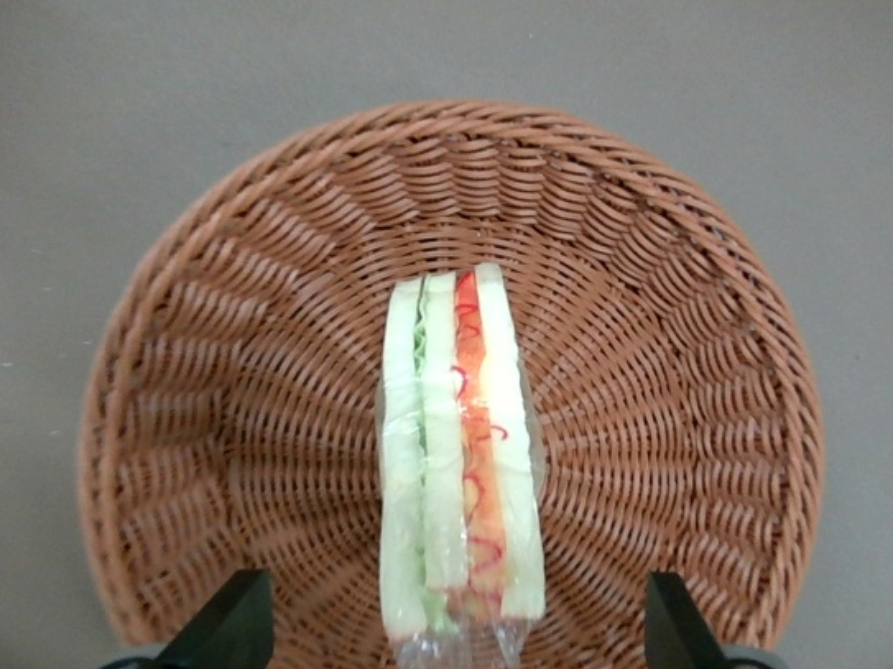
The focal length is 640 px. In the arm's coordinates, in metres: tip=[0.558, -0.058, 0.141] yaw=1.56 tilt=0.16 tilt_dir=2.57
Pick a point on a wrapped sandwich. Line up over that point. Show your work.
Wrapped sandwich: pixel (459, 469)
Going straight down, the gripper lands at: (462, 553)
Offset right in the image ≈ 0.000 m
Offset up in the image ≈ 0.023 m
Image right, in the arm's axes = (cos(yaw), sin(yaw)) = (cos(1.56), sin(1.56)) = (0.011, 1.000)
Image up, in the arm's axes = (-sin(yaw), cos(yaw)) = (-1.000, 0.011)
Move = offset right × image right + offset up × image up = 0.000 × (0.011, 1.000) + 0.023 × (-1.000, 0.011) = (-0.023, 0.000) m
Goal = tip + move = (0.558, -0.058) + (-0.023, 0.000) = (0.535, -0.058) m
Length of the move = √((-0.023)² + 0.000²) = 0.023 m
Lined up already (within 0.02 m)? 0.023 ≥ 0.02, so no
